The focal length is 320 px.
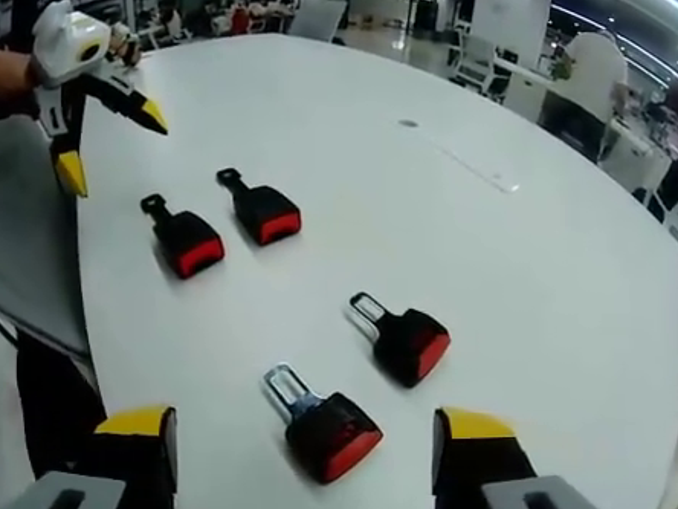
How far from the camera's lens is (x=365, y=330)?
27.0 cm

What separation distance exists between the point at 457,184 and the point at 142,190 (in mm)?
480

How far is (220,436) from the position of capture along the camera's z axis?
7.24 inches

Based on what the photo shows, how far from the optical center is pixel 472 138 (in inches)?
26.74

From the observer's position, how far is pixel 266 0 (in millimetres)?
2874

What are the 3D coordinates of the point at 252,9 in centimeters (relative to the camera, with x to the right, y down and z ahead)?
(-85.2, -287.0, 287.5)

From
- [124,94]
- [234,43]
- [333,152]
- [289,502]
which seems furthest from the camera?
[234,43]

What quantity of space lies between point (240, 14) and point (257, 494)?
4.136 m

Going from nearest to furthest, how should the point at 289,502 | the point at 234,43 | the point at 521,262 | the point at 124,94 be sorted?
the point at 289,502
the point at 124,94
the point at 521,262
the point at 234,43

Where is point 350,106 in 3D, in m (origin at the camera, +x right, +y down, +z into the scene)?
(0.034, -0.325, 0.660)

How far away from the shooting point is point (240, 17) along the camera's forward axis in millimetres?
2893

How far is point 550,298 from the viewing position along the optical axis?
0.341m

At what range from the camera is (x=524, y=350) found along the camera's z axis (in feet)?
0.911

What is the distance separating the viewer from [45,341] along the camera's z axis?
0.174 meters

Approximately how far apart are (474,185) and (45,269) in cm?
62.2

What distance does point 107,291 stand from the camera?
25.3 centimetres

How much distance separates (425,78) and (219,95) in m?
0.705

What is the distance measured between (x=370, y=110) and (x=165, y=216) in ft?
1.667

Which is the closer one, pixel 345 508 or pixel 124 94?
pixel 345 508

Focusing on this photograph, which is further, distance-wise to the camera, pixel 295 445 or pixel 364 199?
pixel 364 199

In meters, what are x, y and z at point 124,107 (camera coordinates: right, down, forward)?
(-0.224, -0.167, 0.270)

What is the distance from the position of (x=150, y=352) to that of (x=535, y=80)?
12.079ft

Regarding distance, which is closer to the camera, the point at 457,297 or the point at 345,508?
the point at 345,508
